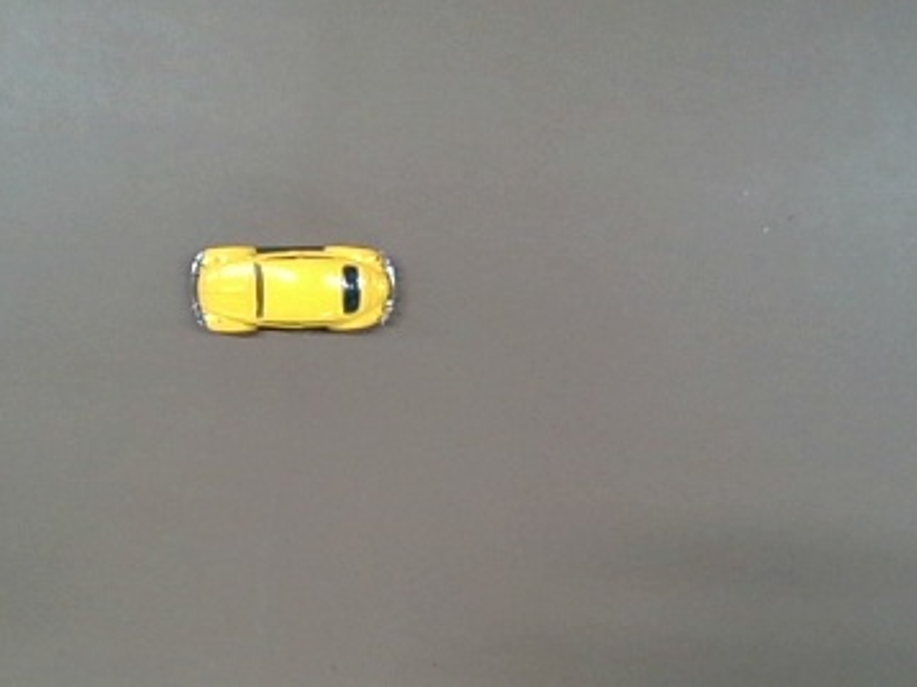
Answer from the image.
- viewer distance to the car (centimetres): 54
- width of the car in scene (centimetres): 4
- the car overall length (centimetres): 11
